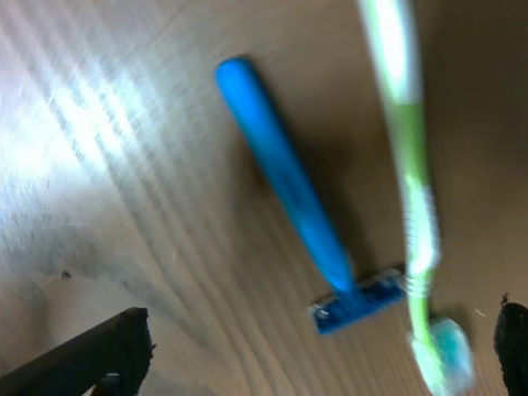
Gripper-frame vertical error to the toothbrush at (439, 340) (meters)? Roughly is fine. down: 0.06 m
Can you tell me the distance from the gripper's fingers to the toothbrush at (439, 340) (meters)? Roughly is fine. ~0.10 m
